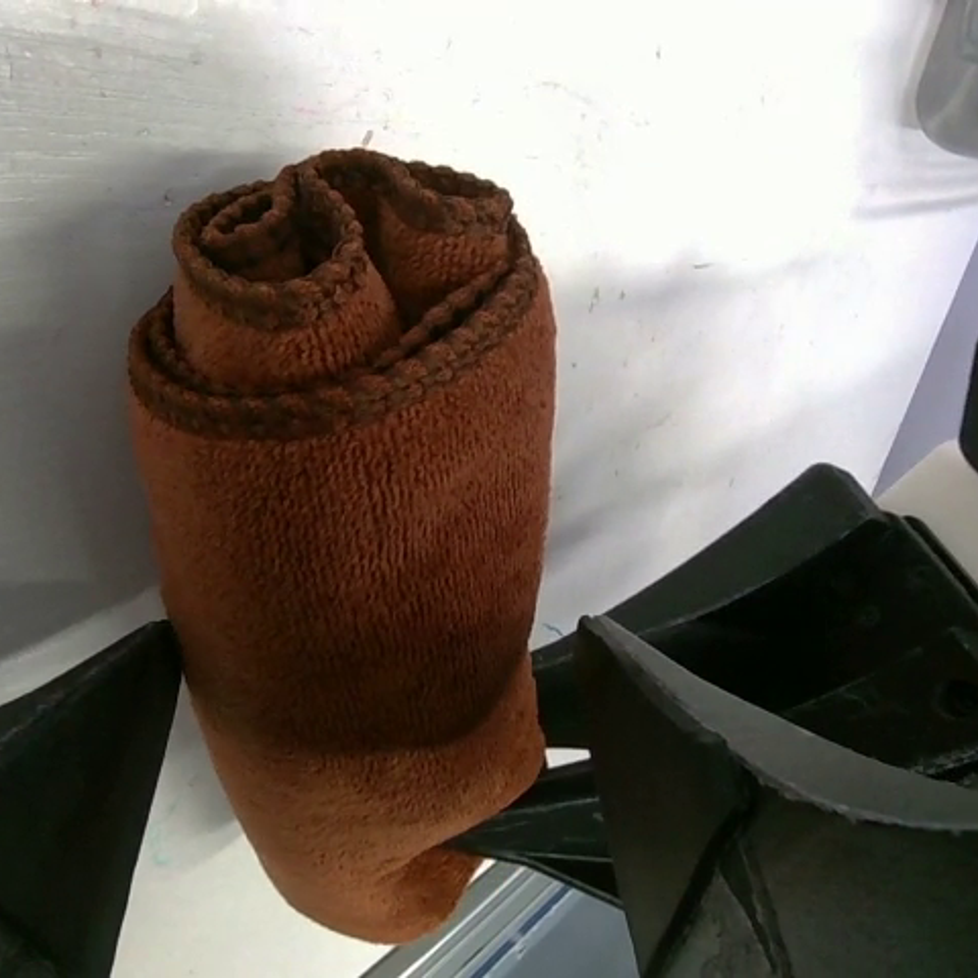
Q1. i wonder if the rust-brown towel is wider than 130 mm
A1. no

